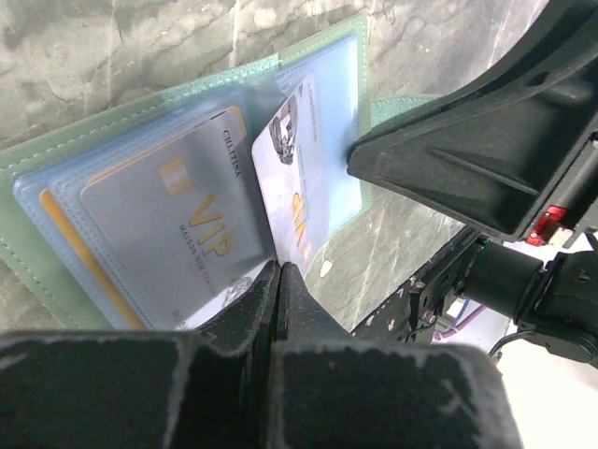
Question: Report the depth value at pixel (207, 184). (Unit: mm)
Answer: 125

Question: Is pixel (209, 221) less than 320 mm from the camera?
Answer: yes

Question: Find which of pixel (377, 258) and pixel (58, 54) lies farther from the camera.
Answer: pixel (377, 258)

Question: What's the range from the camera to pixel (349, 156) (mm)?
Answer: 187

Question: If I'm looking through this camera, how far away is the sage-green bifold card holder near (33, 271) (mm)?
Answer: 108

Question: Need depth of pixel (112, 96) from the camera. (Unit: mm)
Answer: 108

